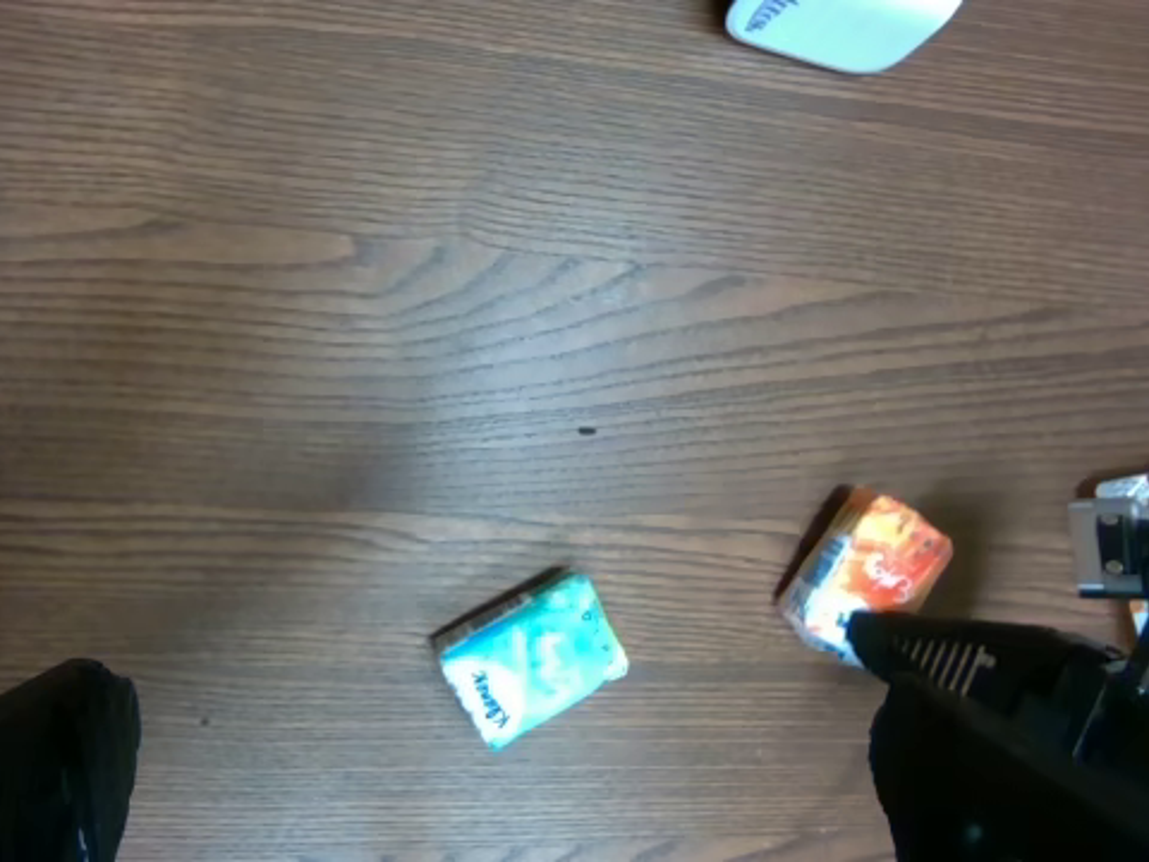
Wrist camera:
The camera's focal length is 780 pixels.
<question>Which appears later when sweeping across the photo from right to left, the teal packet at (532,654) or the orange packet at (879,559)?</question>
<answer>The teal packet</answer>
<question>To give the teal packet at (532,654) more sideways clearance from the orange packet at (879,559), which way should the teal packet at (532,654) be slid in the image, right or left?</question>
<answer>Left</answer>
